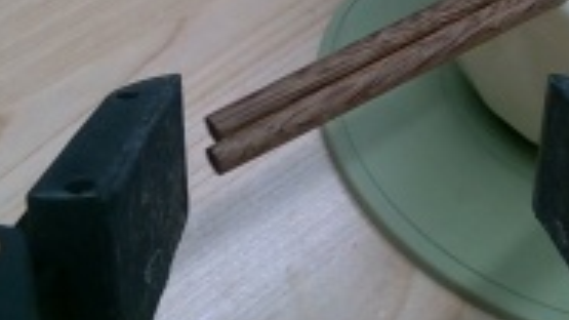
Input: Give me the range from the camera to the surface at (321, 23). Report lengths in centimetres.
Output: 22.2 centimetres.
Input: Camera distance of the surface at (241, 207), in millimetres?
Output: I'd say 178 millimetres.
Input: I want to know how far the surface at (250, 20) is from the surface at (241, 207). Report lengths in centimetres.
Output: That's roughly 7.3 centimetres.
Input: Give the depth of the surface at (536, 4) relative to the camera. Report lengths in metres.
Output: Roughly 0.108 metres from the viewpoint.
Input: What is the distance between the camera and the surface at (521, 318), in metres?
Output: 0.160 metres, roughly.
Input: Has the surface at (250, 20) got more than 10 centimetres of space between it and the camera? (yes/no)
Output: Yes
